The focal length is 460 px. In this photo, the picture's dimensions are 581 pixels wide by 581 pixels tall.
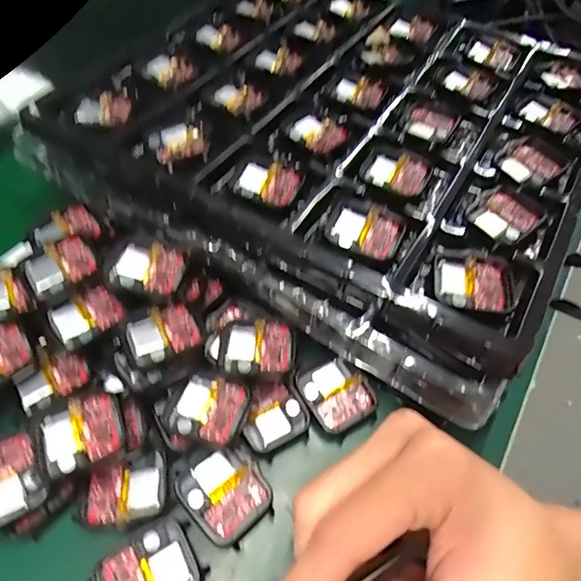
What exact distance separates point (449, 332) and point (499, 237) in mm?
83

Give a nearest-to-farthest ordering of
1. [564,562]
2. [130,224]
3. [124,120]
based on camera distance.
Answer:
[564,562], [130,224], [124,120]

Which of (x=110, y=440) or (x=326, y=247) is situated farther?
(x=326, y=247)

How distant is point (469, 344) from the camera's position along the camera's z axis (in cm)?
21.9

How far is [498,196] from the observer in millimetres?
280

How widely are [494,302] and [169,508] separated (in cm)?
19.5

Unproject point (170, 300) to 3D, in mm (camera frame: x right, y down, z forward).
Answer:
(-67, 6, 258)

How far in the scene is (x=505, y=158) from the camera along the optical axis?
1.016 feet

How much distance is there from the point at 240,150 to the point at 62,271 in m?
0.129

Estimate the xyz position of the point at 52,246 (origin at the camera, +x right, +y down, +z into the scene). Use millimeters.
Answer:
(-138, -26, 270)

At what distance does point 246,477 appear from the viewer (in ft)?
0.762

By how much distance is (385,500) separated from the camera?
166 millimetres

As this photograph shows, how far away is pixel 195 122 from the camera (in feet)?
1.018

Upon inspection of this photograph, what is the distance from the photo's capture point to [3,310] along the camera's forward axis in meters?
0.266

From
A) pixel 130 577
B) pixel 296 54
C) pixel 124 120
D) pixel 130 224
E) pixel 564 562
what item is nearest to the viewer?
pixel 564 562

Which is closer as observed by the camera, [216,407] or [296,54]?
[216,407]

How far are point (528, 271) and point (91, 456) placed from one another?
0.246 metres

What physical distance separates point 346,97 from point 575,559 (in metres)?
0.305

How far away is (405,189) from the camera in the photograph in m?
0.285

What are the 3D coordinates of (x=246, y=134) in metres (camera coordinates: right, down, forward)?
(-0.028, -0.100, 0.298)

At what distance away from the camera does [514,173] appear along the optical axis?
0.297 m

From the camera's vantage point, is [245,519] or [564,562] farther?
[245,519]

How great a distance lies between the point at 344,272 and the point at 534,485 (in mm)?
1203
